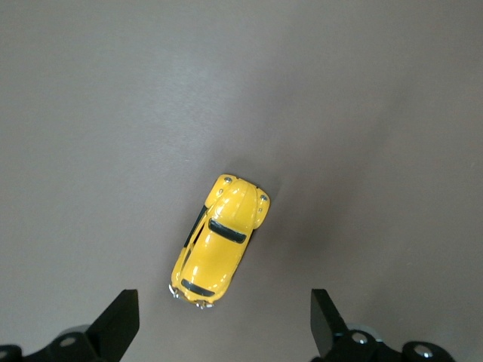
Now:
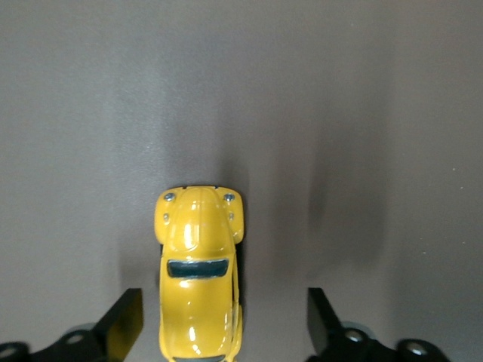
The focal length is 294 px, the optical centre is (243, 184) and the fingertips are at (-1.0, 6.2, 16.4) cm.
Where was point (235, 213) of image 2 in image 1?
[263, 209]
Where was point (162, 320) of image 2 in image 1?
[186, 253]
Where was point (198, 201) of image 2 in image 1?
[244, 191]
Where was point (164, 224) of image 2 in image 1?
[217, 195]
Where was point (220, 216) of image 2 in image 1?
[254, 207]
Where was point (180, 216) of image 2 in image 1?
[230, 195]
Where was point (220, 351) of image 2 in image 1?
[211, 289]
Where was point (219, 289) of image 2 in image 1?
[233, 251]
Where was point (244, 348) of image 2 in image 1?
[226, 296]
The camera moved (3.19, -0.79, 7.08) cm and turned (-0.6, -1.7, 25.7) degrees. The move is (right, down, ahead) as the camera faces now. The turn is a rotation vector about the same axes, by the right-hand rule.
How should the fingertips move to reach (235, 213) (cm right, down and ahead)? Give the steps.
Same point in image 1: (263, 209)
Lens distortion: small
Without the rotation = (263, 209) rotated by (0.6, 1.7, -25.7) degrees = (280, 193)
Disparity in x = 280 - 235 = 45 px
Pixels from centre = 280 - 243 = 37 px
Depth = (focal length * move right - pixels from centre * move ahead) / disparity = (294 * 3.19 - 37 * 7.08) / 45 = (937.86 - 261.96) / 45 = 675.9 / 45 = 15.0 cm
Right of the camera = (x - centre x) * depth / focal length = (235 - 243) * 15.0 / 294 = -0.4 cm
Down from the camera = (y - centre y) * depth / focal length = (213 - 184) * 15.0 / 294 = 1.5 cm
Offset = (right, down, depth) - fingertips = (-0.4, 1.5, 15.0) - (-1.0, 6.2, 16.4) = (0.6, -4.7, -1.4) cm
Between the fingers? no
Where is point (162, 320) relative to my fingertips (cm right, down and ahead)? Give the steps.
Same point in image 1: (186, 253)
Lens distortion: small
Without the rotation = (186, 253) rotated by (0.6, 1.7, -25.7) degrees = (229, 265)
Disparity in x = 229 - 162 = 67 px
Pixels from centre = 229 - 243 = -14 px
Depth = (focal length * move right - pixels from centre * move ahead) / disparity = (294 * 3.19 - (-14) * 7.08) / 67 = (937.86 - (-99.12)) / 67 = 1036.98 / 67 = 15.5 cm
Right of the camera = (x - centre x) * depth / focal length = (162 - 243) * 15.5 / 294 = -4.3 cm
Down from the camera = (y - centre y) * depth / focal length = (320 - 184) * 15.5 / 294 = 7.2 cm
Offset = (right, down, depth) - fingertips = (-4.3, 7.2, 15.5) - (-1.0, 6.2, 16.4) = (-3.3, 1.0, -0.9) cm
Between the fingers? maybe
